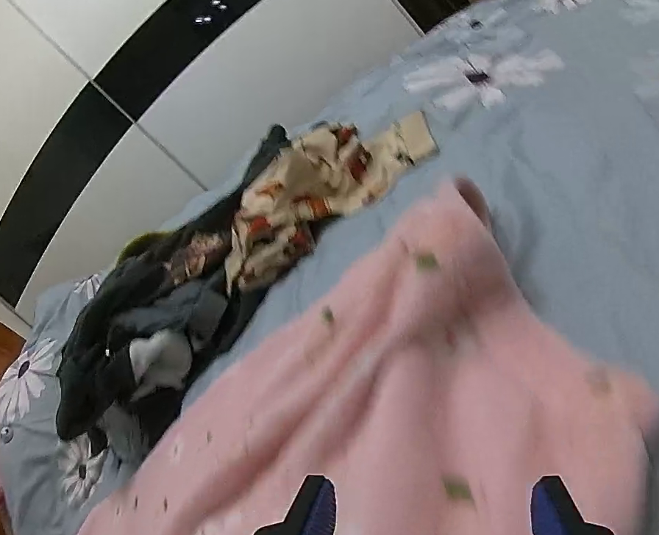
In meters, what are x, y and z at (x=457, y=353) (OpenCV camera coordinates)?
(0.070, 0.047, 0.237)

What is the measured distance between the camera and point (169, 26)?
4.995 feet

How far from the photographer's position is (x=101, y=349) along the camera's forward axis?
0.574 metres

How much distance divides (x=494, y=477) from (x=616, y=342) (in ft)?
0.319

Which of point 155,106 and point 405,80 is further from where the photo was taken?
point 155,106

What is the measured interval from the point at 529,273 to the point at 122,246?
1891mm

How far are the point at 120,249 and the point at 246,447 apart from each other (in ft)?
5.845

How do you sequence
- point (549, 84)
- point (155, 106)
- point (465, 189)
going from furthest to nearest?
1. point (155, 106)
2. point (549, 84)
3. point (465, 189)

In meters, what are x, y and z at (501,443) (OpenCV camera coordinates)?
(0.077, 0.079, 0.181)

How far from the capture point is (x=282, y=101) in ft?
5.607

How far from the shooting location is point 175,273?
0.634 metres

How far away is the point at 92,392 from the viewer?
52.4cm

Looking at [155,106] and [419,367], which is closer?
[419,367]

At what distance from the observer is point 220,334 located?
0.587m

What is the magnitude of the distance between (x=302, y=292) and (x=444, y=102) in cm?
30.7

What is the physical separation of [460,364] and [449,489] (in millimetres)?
73

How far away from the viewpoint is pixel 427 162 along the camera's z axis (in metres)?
0.498

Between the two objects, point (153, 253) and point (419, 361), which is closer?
point (419, 361)

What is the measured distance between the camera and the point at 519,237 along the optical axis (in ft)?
0.993

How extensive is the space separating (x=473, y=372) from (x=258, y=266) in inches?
14.94

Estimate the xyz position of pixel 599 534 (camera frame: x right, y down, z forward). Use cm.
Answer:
(5.4, 5.3, 6.7)

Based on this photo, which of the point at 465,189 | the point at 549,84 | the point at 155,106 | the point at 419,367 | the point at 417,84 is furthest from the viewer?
the point at 155,106

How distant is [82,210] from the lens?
1.750 meters
